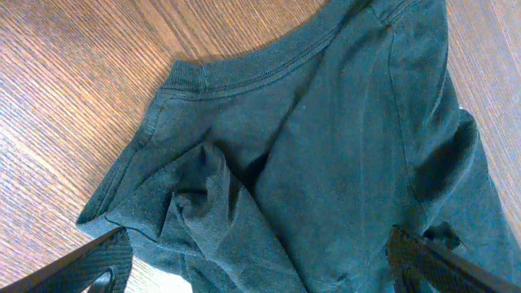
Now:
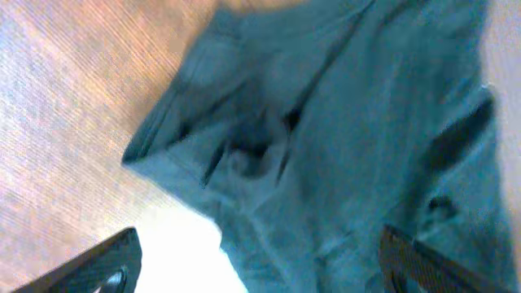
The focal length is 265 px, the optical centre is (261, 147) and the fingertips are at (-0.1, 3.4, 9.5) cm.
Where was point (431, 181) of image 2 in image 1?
[424, 211]
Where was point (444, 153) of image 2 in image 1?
[432, 180]
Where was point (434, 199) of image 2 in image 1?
[430, 229]
